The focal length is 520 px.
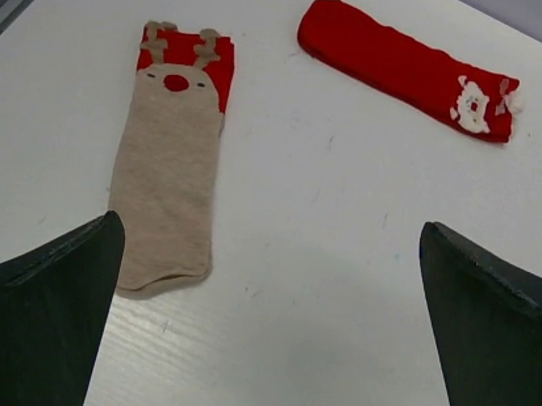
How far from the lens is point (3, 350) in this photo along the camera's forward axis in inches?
3.61

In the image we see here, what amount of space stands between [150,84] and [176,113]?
1.35 inches

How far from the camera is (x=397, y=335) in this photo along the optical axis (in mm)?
416

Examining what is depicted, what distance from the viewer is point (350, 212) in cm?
44.8

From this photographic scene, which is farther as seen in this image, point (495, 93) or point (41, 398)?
point (495, 93)

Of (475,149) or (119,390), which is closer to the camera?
(119,390)

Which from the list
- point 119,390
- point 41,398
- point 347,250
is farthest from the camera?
point 347,250

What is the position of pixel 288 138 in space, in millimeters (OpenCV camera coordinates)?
(16, -58, 463)

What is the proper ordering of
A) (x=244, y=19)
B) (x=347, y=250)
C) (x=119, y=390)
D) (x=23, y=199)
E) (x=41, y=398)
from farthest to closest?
(x=244, y=19) → (x=347, y=250) → (x=23, y=199) → (x=119, y=390) → (x=41, y=398)

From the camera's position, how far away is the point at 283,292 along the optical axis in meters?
0.409

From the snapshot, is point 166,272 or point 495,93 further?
point 495,93

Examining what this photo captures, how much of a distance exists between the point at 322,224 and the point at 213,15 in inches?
9.22

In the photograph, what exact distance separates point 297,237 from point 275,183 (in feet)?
0.166

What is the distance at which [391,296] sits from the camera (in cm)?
42.7

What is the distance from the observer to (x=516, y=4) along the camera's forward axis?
56.9 cm

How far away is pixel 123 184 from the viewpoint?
0.403 m

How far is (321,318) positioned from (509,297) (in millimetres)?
326

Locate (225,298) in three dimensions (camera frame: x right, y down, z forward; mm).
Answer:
(-34, 72, 398)

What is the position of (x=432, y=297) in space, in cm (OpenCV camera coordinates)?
(4.3, 2.5, 13.8)

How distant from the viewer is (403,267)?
17.31 inches

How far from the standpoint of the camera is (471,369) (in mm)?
109

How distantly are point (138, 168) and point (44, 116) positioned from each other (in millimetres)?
93

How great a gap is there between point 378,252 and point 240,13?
0.888ft
